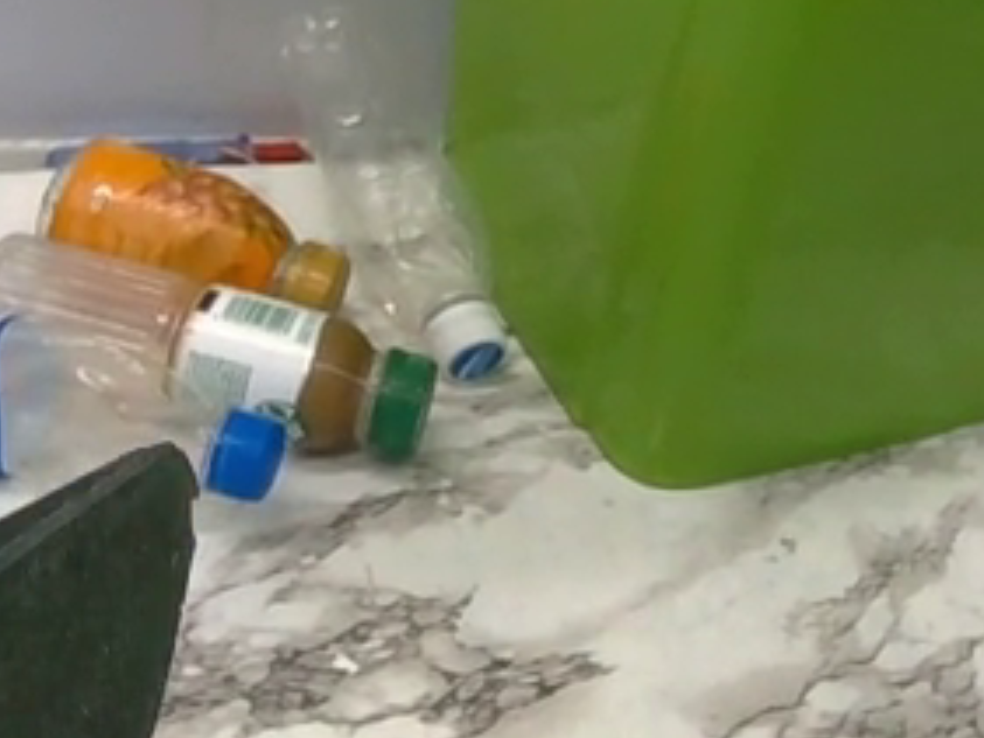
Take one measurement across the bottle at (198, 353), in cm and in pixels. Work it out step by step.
Real span ≈ 4.2 cm
Edges: (185, 399), (219, 289)
Span in pixels = √((219 - 185)² + (399 - 289)²) = 115 px
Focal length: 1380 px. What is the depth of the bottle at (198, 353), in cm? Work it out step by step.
Distance from the camera = focal length × real span / span in pixels = 1380 × 4.2 / 115 = 50.4 cm
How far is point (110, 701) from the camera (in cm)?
12.7
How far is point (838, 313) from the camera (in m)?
0.54
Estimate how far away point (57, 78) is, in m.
0.65
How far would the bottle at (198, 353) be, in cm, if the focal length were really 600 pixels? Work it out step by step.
Distance from the camera = focal length × real span / span in pixels = 600 × 4.2 / 115 = 21.9 cm
